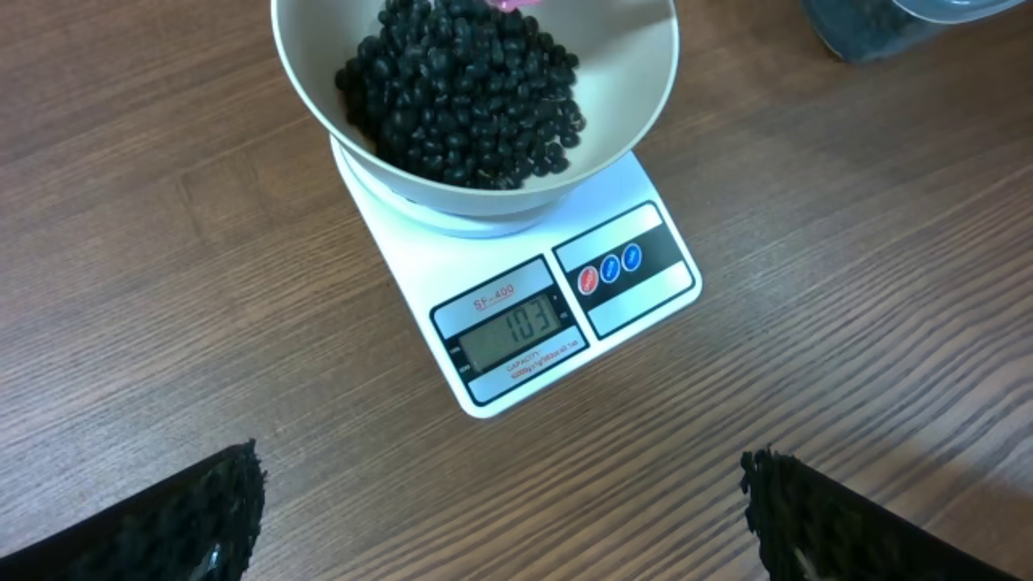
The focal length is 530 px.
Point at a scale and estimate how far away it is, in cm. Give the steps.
Pixel: (536, 284)
Edges: (399, 285), (635, 158)
Apparent size = sqrt((635 - 399)^2 + (285 - 158)^2) = 268 px
Real size ≈ 15.0 cm
Distance from the camera = focal length * real size / apparent size = 530 * 15.0 / 268 = 29.7 cm
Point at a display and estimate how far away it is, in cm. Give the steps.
Pixel: (528, 321)
Edges: (466, 356), (552, 309)
Apparent size = sqrt((552 - 466)^2 + (356 - 309)^2) = 98 px
Real size ≈ 5.1 cm
Distance from the camera = focal length * real size / apparent size = 530 * 5.1 / 98 = 27.6 cm
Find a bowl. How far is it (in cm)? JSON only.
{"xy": [618, 33], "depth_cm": 26.3}
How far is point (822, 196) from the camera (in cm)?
34.2
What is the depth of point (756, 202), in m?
0.333
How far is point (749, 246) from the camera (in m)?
0.325
